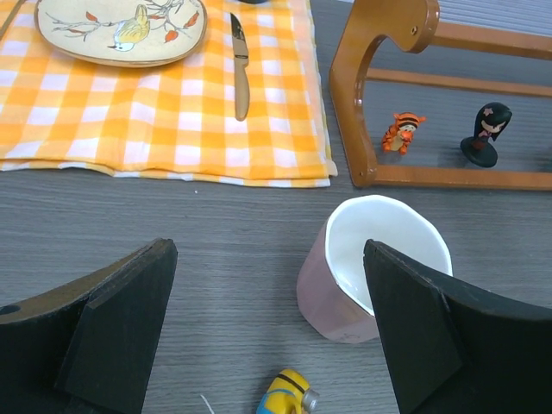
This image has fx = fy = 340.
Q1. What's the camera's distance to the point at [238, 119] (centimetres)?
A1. 38.3 centimetres

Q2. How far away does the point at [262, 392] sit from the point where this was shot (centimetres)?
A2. 25.1 centimetres

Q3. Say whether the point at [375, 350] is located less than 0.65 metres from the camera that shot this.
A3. yes

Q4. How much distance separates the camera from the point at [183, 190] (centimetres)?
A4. 32.7 centimetres

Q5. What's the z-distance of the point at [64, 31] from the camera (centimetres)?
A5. 39.2 centimetres

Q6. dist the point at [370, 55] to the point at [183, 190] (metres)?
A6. 0.234 metres

